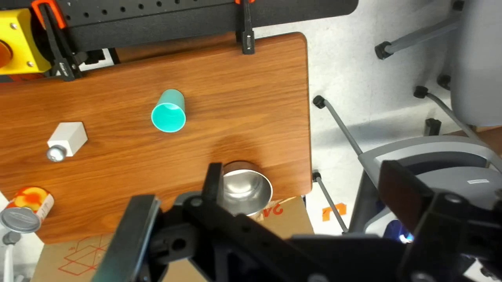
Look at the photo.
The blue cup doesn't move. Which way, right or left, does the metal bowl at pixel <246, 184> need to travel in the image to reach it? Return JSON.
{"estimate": "left"}
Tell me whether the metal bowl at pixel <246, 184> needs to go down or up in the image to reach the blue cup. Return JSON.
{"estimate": "up"}
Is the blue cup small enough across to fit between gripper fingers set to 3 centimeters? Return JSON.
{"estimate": false}
